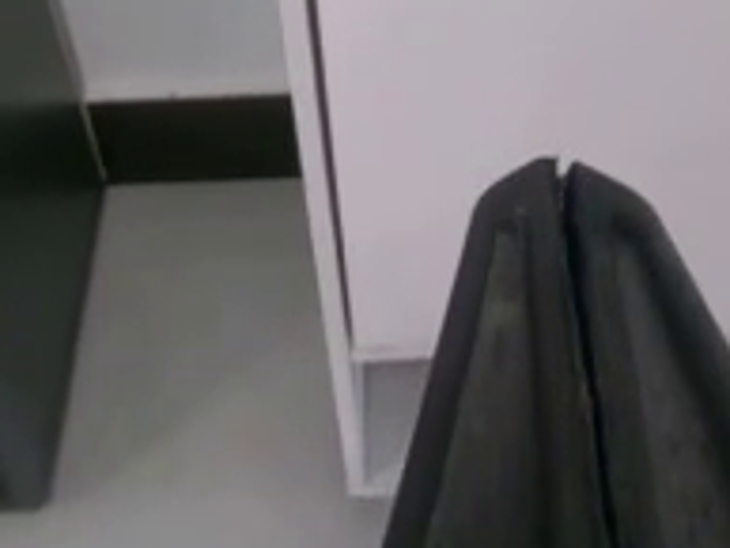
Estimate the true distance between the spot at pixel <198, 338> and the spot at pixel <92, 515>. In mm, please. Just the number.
132

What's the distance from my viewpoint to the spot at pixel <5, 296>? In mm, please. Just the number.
665

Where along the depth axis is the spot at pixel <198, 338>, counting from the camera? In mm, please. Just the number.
785

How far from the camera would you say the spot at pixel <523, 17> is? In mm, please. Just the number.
447

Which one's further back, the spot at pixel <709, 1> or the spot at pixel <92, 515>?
spot at pixel <92, 515>

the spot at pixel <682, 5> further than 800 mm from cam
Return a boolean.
False

